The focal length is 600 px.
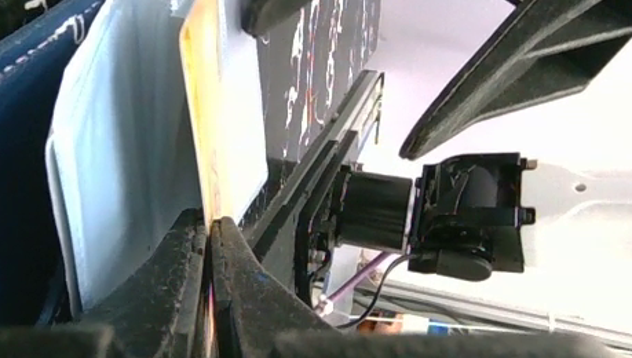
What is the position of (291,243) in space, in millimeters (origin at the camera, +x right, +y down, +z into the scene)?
(-18, 42, 399)

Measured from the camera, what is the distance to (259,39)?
261mm

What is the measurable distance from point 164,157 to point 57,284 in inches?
1.46

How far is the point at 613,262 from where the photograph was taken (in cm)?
43.4

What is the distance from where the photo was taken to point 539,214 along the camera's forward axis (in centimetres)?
43.5

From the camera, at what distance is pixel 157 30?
0.12 metres

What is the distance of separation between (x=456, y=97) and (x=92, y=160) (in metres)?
0.10

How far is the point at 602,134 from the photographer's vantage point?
0.74 meters

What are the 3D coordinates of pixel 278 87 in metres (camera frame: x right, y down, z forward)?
(-0.019, -0.046, 0.302)

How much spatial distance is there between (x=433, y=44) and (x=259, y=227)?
0.48 metres

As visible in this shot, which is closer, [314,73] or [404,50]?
[314,73]

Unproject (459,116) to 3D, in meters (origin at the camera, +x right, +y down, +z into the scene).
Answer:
(0.036, -0.016, 0.161)

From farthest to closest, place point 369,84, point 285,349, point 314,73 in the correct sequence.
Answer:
point 369,84 > point 314,73 > point 285,349

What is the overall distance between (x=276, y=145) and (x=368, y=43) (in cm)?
33.2

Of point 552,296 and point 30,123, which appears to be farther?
point 552,296

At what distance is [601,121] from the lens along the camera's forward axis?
0.73 meters

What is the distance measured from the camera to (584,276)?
0.75 meters

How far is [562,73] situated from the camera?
7.85 inches

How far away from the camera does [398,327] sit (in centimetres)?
84.0

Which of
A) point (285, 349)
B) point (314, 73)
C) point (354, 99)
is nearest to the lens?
point (285, 349)

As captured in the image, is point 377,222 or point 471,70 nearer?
point 471,70

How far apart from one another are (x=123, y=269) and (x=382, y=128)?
69.3cm

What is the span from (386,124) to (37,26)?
2.321ft
